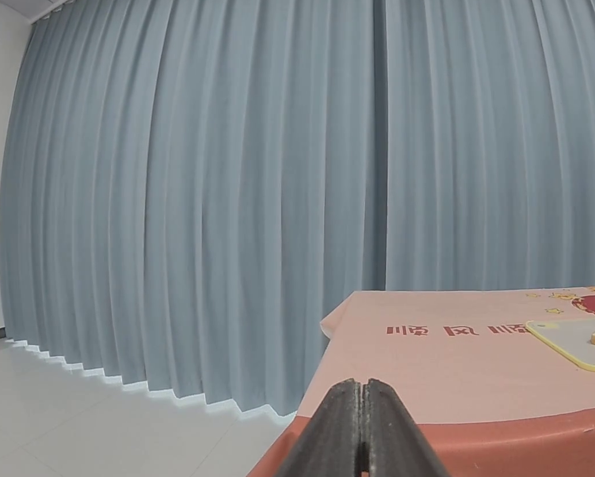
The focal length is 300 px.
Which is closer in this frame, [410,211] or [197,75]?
[410,211]

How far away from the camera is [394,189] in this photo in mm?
1179

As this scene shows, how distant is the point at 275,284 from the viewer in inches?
52.38

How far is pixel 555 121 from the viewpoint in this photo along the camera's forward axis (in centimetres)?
99.5

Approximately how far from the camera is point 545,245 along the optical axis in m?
1.028

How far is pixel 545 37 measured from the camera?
0.985 m

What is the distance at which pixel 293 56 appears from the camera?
4.360ft

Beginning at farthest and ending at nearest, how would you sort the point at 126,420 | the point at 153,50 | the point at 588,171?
the point at 153,50 → the point at 126,420 → the point at 588,171

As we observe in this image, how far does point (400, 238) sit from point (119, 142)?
159.0 cm

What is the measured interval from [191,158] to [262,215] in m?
0.481

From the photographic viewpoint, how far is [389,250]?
3.855 ft

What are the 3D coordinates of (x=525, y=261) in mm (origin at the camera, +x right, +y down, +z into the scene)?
(959, 106, 1052)

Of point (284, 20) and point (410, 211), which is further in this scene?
point (284, 20)

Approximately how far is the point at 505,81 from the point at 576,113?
1.284 feet

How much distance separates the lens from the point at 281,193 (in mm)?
1331

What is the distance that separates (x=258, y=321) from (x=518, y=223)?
1.245 meters

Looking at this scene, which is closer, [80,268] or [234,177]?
[234,177]

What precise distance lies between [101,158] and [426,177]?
176.8 centimetres

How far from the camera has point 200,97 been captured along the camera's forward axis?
1.466 m

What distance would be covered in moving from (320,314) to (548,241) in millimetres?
1058

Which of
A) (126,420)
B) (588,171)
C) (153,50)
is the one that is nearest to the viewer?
(588,171)

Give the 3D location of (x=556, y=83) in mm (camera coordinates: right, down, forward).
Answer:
(1187, -740, 982)

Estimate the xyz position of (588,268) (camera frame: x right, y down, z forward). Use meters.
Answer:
(1.311, 0.148, 0.977)
